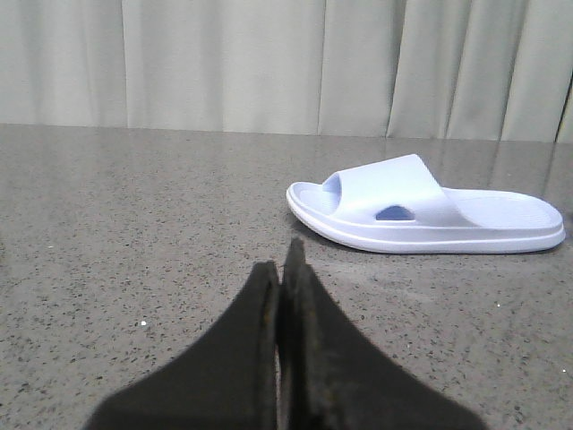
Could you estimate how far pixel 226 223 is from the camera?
0.396 meters

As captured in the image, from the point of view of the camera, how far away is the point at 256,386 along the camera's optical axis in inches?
2.46

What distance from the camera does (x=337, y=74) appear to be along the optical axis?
706 millimetres

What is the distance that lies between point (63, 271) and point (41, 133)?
0.463m

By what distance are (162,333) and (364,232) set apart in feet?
0.562

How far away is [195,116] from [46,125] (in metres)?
0.250

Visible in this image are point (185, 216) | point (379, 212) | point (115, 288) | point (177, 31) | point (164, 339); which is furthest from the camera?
point (177, 31)

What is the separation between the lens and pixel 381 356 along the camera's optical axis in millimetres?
76

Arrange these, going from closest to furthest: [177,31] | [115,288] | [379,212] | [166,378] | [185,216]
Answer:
[166,378], [115,288], [379,212], [185,216], [177,31]

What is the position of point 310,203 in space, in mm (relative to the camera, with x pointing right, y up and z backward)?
(21, -8, -395)

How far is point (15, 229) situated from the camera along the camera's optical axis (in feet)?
1.219

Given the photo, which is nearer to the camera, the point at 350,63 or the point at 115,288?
the point at 115,288

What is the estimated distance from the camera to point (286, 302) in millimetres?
113

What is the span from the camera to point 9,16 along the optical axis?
661mm

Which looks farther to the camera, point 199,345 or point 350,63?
point 350,63

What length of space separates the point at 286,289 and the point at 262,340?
0.035 m

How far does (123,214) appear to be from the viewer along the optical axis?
0.407 m

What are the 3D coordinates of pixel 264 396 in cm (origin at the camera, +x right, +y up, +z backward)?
(-0.3, -2.9, -6.5)

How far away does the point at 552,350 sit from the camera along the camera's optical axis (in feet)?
0.822

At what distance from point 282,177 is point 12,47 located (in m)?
0.488

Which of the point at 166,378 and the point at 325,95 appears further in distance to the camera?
the point at 325,95

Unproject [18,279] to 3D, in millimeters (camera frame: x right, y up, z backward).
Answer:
(-182, -57, -300)

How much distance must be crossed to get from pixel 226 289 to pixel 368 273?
0.104 m
